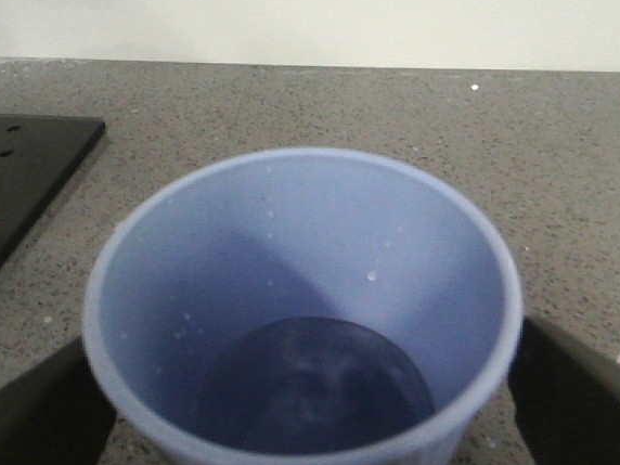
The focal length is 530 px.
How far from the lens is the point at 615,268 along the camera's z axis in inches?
9.90

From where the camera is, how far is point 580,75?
39.3 cm

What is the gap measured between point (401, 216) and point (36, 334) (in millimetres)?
173

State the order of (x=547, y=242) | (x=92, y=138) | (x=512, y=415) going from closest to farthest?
(x=512, y=415) → (x=547, y=242) → (x=92, y=138)

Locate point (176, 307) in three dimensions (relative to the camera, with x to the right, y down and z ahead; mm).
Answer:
(-32, 18, 130)

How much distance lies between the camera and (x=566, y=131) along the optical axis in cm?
34.2

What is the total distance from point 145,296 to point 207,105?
0.277 metres

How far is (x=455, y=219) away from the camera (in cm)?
12.0

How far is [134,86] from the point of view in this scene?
1.302 ft

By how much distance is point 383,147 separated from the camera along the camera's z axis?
13.06 inches

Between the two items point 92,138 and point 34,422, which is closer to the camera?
point 34,422

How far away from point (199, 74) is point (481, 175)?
0.229 meters

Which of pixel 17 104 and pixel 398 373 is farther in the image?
pixel 17 104

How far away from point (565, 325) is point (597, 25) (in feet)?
0.889

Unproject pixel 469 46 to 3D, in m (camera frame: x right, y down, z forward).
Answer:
(0.123, -0.143, 0.403)

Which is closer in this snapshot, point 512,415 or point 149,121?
point 512,415

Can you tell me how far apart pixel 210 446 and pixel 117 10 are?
0.407m

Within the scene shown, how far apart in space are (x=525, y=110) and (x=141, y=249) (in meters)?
0.318

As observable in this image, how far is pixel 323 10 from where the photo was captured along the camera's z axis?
392mm

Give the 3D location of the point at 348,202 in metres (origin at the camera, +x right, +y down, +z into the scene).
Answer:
(0.010, -0.008, 0.138)

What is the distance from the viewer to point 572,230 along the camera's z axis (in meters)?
0.272

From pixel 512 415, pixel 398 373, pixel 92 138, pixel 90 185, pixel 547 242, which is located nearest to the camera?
pixel 398 373

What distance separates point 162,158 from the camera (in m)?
0.326
